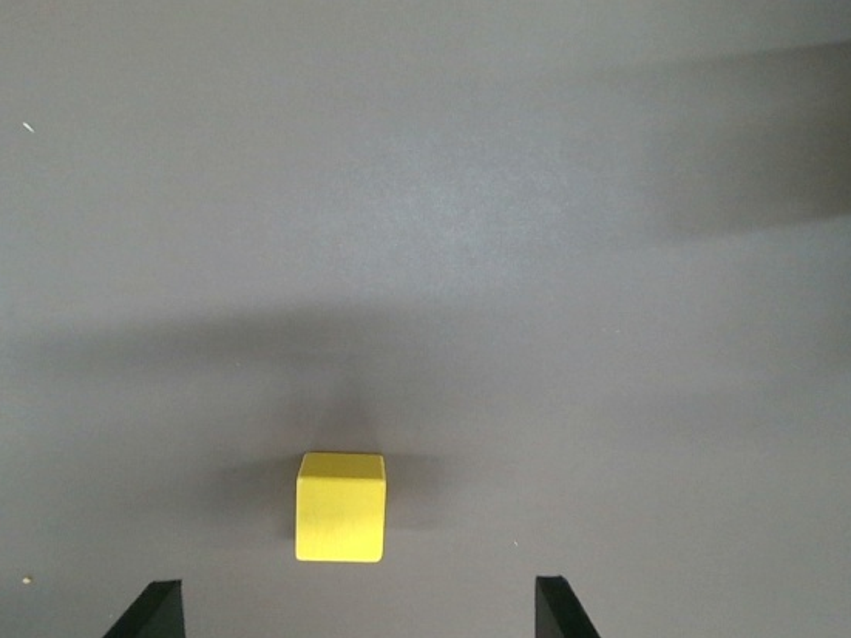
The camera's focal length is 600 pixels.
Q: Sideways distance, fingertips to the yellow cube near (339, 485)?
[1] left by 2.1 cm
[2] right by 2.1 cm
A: 1
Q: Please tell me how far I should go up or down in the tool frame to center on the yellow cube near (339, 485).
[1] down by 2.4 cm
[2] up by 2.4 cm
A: 1
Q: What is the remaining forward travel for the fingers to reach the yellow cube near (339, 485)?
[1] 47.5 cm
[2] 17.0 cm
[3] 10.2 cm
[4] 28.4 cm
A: 2
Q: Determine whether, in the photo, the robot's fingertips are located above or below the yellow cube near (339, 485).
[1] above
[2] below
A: 2
